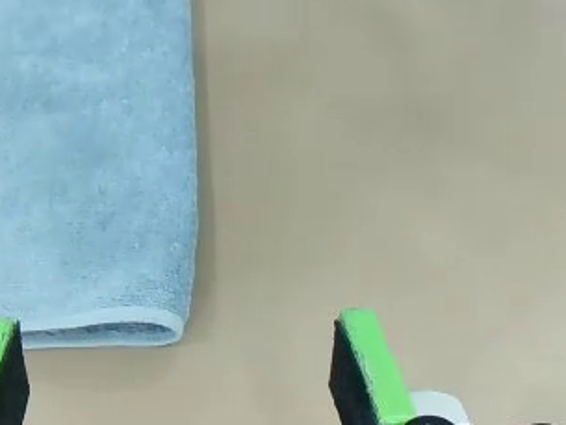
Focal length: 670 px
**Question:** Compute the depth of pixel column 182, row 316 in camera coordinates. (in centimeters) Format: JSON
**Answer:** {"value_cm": 33.3}

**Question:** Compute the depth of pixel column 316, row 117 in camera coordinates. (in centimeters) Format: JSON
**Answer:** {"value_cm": 41.6}

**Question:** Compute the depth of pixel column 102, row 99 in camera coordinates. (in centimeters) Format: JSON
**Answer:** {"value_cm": 40.6}

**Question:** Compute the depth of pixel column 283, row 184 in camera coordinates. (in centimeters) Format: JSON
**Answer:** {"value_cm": 38.9}

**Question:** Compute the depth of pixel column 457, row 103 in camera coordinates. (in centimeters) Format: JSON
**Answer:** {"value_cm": 43.3}

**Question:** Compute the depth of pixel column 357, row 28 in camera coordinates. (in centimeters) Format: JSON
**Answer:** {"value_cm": 45.7}

